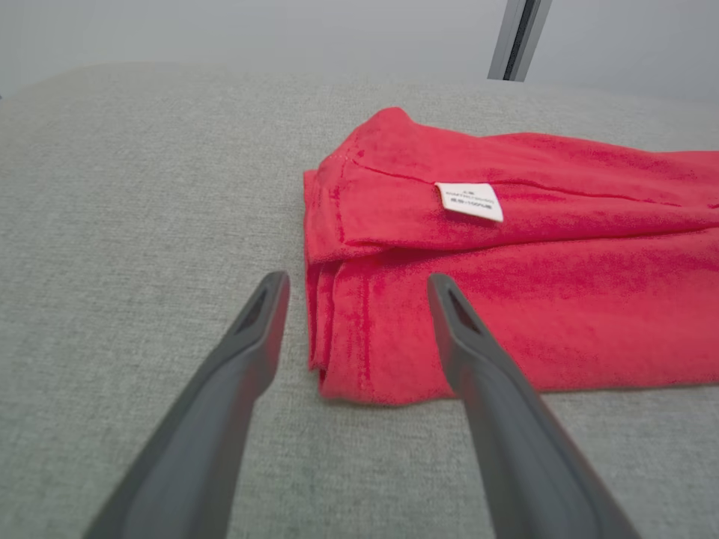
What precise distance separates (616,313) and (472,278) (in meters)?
0.061

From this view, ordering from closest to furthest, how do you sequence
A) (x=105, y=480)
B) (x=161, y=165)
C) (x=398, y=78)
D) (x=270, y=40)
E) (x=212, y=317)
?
(x=105, y=480) < (x=212, y=317) < (x=161, y=165) < (x=398, y=78) < (x=270, y=40)

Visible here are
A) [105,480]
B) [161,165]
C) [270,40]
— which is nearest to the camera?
[105,480]

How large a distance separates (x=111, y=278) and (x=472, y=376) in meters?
0.159

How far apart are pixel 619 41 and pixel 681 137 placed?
0.475 meters

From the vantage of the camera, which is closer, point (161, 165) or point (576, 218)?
point (576, 218)

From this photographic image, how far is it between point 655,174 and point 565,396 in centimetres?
16.2

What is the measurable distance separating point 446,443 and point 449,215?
0.090m

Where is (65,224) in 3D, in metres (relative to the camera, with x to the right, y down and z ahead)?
(-0.148, -0.023, 0.185)

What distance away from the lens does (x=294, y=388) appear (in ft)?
0.439

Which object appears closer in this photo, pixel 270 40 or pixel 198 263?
pixel 198 263

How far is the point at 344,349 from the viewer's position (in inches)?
5.19

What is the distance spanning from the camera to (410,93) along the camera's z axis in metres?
0.319

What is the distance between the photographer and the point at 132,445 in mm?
122

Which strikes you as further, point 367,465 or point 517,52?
point 517,52

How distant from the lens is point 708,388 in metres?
0.136

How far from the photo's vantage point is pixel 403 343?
140mm

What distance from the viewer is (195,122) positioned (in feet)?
0.867

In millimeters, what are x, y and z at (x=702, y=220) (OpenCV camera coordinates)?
(171, -24, 173)

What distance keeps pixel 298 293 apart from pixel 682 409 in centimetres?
15.4

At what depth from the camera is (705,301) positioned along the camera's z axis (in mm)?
155

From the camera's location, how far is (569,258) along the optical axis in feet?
0.522

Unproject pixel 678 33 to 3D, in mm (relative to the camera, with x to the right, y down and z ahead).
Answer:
(544, -402, 570)
